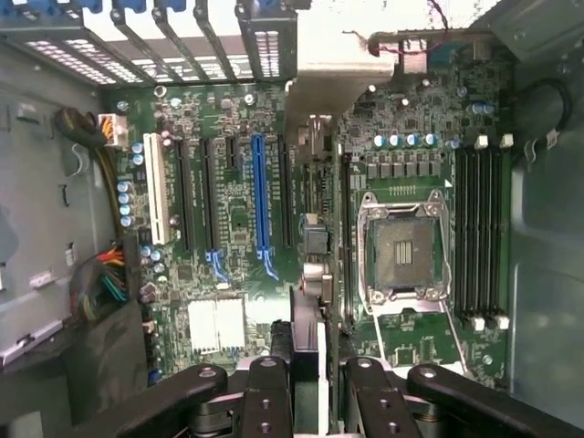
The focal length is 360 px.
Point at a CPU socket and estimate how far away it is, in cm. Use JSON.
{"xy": [401, 251], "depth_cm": 29.9}
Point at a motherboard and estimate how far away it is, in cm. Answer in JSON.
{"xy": [228, 228], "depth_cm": 29.3}
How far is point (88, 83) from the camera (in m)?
0.26
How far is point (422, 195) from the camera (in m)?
0.29
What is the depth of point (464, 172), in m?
0.29
